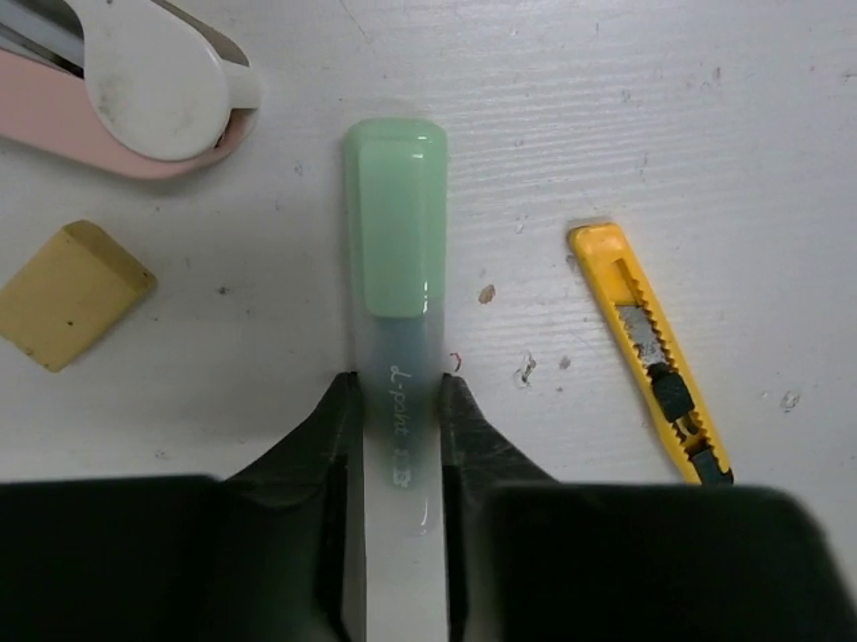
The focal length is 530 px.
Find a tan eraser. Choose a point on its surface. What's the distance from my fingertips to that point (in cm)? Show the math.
Where the fingertips would meet: at (411, 385), depth ≈ 14.9 cm
Tan eraser: at (82, 281), depth ≈ 12.1 cm
Forward = object depth − fingertip depth = 12.1 − 14.9 = -2.8 cm
Right of the fingertips ≈ -7.6 cm
Down from the fingertips ≈ -2.7 cm
Straight-line distance = √(forward² + right² + down²) = √((-2.8)² + (-7.6)² + (-2.7)²) = 8.5 cm
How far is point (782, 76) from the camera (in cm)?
13.0
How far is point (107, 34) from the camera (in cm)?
9.2
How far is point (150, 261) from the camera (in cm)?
13.2
